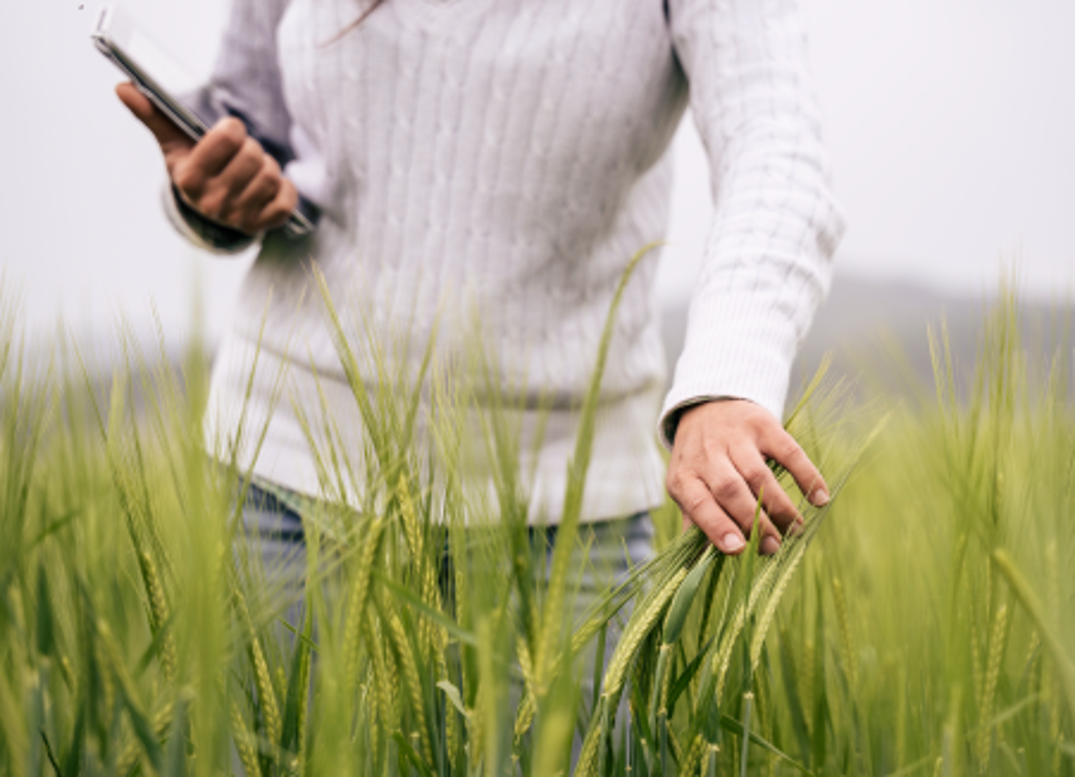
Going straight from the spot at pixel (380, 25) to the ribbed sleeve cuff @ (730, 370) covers 61.5 cm.
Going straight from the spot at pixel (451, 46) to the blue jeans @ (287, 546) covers 54.5 cm.
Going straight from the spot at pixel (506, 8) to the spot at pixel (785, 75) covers 33.9 cm.
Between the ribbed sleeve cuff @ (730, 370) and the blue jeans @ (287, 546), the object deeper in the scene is the blue jeans.
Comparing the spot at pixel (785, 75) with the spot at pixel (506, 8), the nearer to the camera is the spot at pixel (785, 75).
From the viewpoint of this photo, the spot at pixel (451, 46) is 121.2 cm away.
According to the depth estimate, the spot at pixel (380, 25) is 121.7 cm from the camera.
